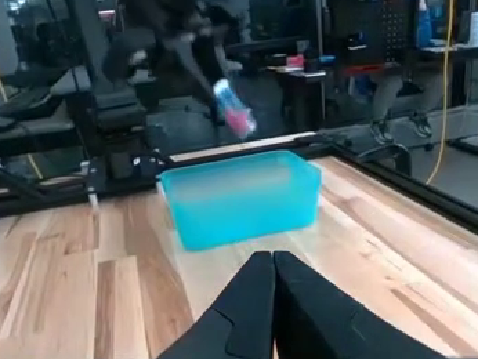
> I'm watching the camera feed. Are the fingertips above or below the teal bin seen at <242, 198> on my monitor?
In the shot, the fingertips are below the teal bin seen at <242, 198>.
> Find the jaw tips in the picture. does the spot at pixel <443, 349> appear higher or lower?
The spot at pixel <443, 349> is lower in the picture.
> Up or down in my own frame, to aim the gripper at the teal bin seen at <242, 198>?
You'd move down.
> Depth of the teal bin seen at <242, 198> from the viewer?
Estimated at 506 millimetres.
